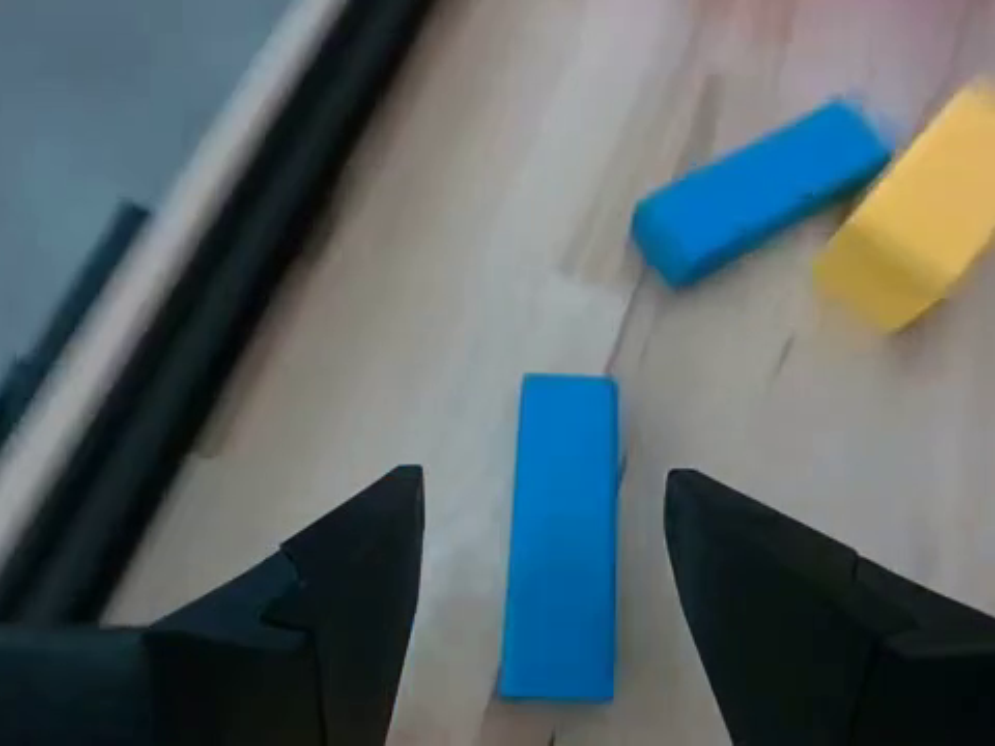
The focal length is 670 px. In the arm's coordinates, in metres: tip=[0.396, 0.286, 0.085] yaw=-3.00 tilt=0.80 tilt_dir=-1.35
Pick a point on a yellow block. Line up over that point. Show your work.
Yellow block: pixel (940, 197)
Where the gripper would land: (551, 555)
Gap right in the image ≈ 0.104 m
Gap up in the image ≈ 0.085 m
Image right, in the arm's axes = (cos(yaw), sin(yaw)) = (cos(-3.00), sin(-3.00)) = (-0.990, -0.141)
Image up, in the arm's axes = (-sin(yaw), cos(yaw)) = (0.141, -0.990)
Move = gap right × image right + gap up × image up = 0.104 × (-0.990, -0.141) + 0.085 × (0.141, -0.990) = (-0.091, -0.099) m
Target = tip + move = (0.396, 0.286) + (-0.091, -0.099) = (0.305, 0.187) m
Length of the move = √((-0.091)² + (-0.099)²) = 0.134 m
Lined up before the move (within 0.02 m)? 0.134 ≥ 0.02, so no
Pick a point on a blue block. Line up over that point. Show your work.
Blue block: pixel (566, 527)
Where the gripper would land: (551, 555)
Gap right in the image ≈ 0.004 m
Gap up in the image ≈ 0.007 m
Image right, in the arm's axes = (cos(yaw), sin(yaw)) = (cos(-3.00), sin(-3.00)) = (-0.990, -0.141)
Image up, in the arm's axes = (-sin(yaw), cos(yaw)) = (0.141, -0.990)
Move = gap right × image right + gap up × image up = 0.004 × (-0.990, -0.141) + 0.007 × (0.141, -0.990) = (-0.003, -0.007) m
Target = tip + move = (0.396, 0.286) + (-0.003, -0.007) = (0.393, 0.279) m
Length of the move = √((-0.003)² + (-0.007)²) = 0.008 m
Lined up before the move (within 0.02 m)? 0.008 < 0.02, so yes
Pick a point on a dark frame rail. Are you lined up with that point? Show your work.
Dark frame rail: pixel (212, 311)
Where the gripper would land: (551, 555)
Gap right in the image ≈ -0.086 m
Gap up in the image ≈ 0.062 m
Image right, in the arm's axes = (cos(yaw), sin(yaw)) = (cos(-3.00), sin(-3.00)) = (-0.990, -0.141)
Image up, in the arm's axes = (-sin(yaw), cos(yaw)) = (0.141, -0.990)
Move = gap right × image right + gap up × image up = -0.086 × (-0.990, -0.141) + 0.062 × (0.141, -0.990) = (0.094, -0.049) m
Target = tip + move = (0.396, 0.286) + (0.094, -0.049) = (0.490, 0.237) m
Length of the move = √(0.094² + (-0.049)²) = 0.106 m
Lined up (within 0.02 m)? 0.106 ≥ 0.02, so no
